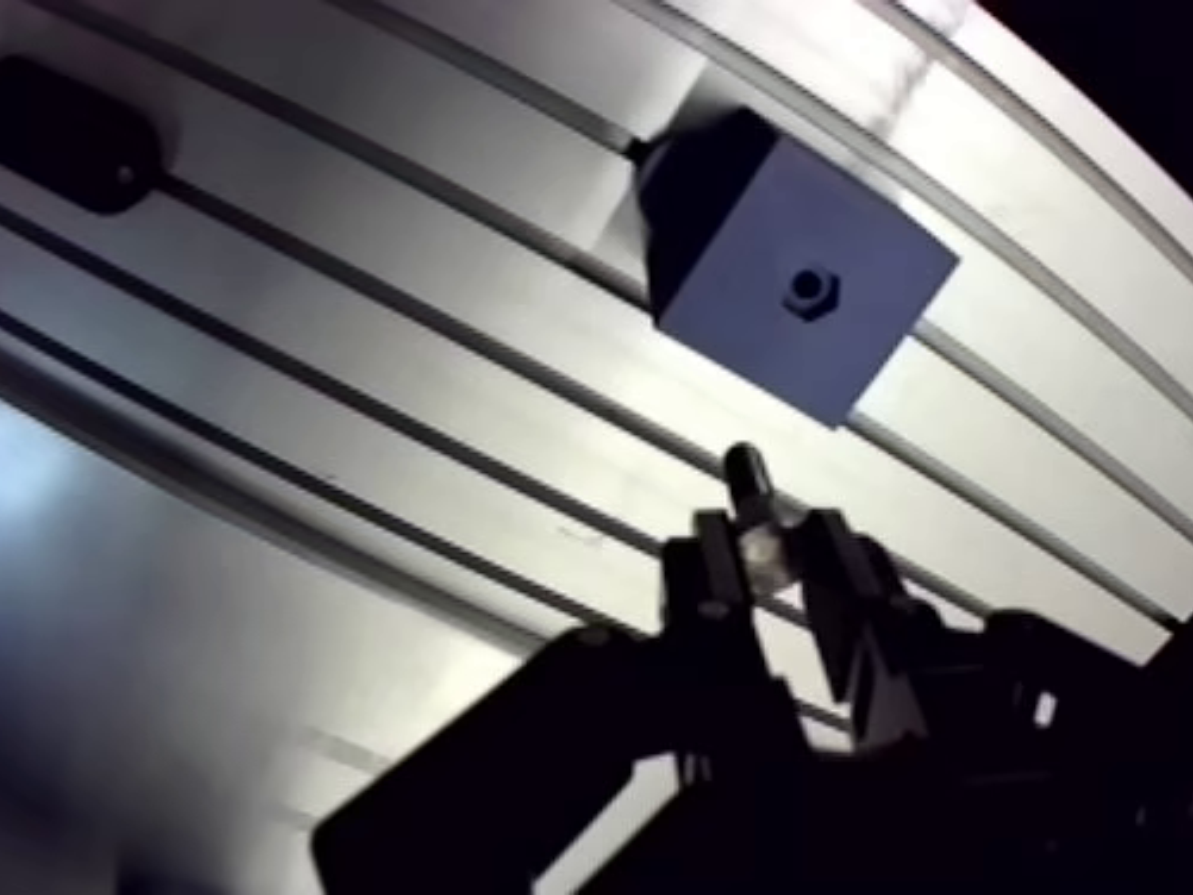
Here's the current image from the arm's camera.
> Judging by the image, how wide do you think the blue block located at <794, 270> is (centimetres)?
roughly 7.6 cm
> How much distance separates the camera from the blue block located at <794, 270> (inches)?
roughly 11.2 in
